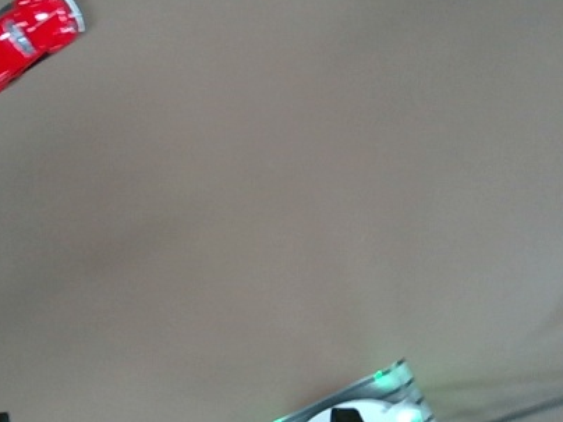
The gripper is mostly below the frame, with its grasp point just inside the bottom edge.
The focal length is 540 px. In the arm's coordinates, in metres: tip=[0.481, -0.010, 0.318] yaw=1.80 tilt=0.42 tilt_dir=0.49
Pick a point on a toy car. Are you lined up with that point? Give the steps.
Toy car: pixel (31, 28)
Where the gripper would land: (148, 108)
Error right in the image ≈ -0.079 m
Error up in the image ≈ 0.071 m
Image right, in the arm's axes = (cos(yaw), sin(yaw)) = (cos(1.80), sin(1.80)) = (-0.227, 0.974)
Image up, in the arm's axes = (-sin(yaw), cos(yaw)) = (-0.974, -0.227)
Move = error right × image right + error up × image up = -0.079 × (-0.227, 0.974) + 0.071 × (-0.974, -0.227) = (-0.051, -0.093) m
New position = tip + move = (0.481, -0.010) + (-0.051, -0.093) = (0.430, -0.103) m
Length of the move = √((-0.051)² + (-0.093)²) = 0.106 m
Lined up (within 0.02 m)? 0.106 ≥ 0.02, so no
